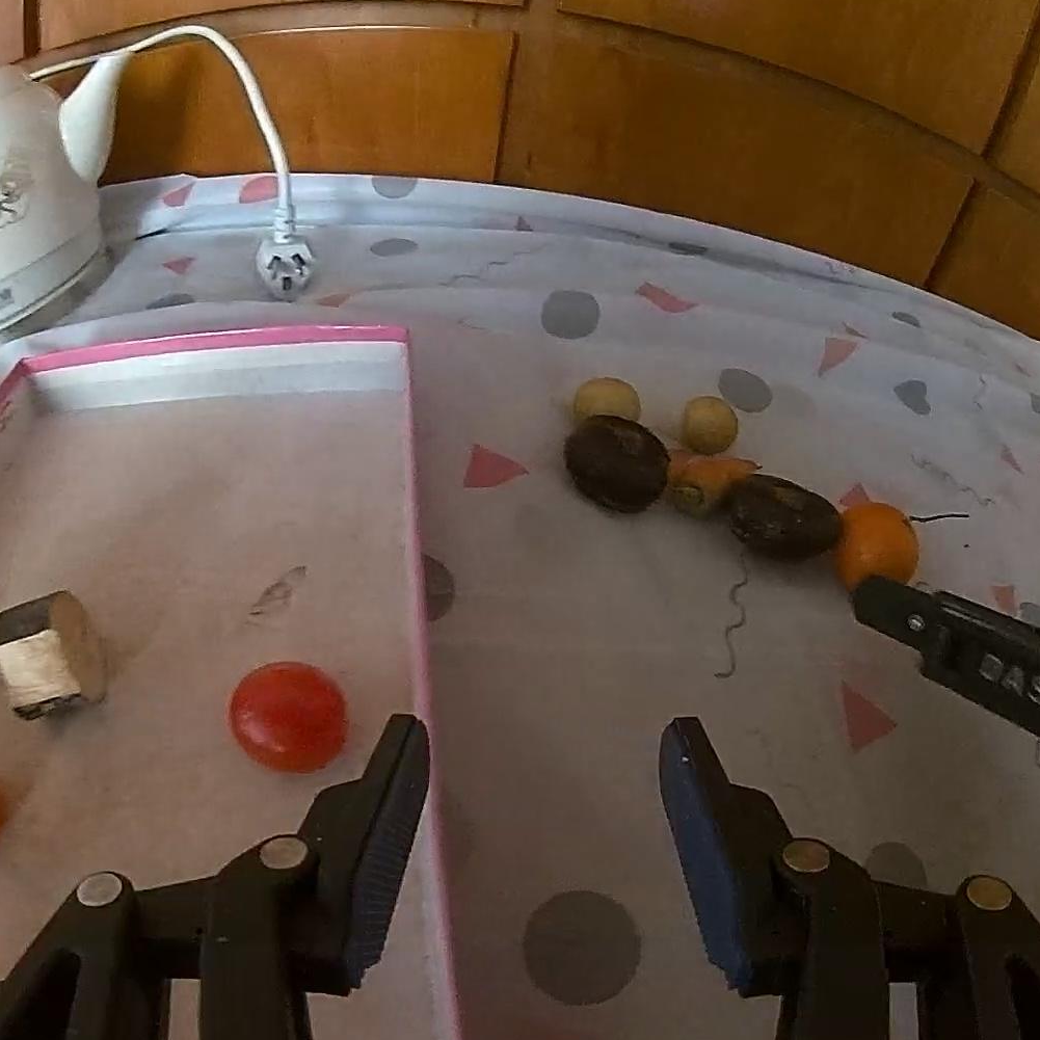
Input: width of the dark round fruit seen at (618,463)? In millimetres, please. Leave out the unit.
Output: 41
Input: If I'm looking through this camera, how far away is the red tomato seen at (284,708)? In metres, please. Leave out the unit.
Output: 0.144
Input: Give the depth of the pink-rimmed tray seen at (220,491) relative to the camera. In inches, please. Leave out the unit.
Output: 8.3
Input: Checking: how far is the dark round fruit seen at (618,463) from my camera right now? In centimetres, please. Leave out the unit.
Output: 23.4
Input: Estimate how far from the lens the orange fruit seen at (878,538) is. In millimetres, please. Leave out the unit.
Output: 227
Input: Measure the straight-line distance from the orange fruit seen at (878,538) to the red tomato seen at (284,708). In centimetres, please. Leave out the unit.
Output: 21.7
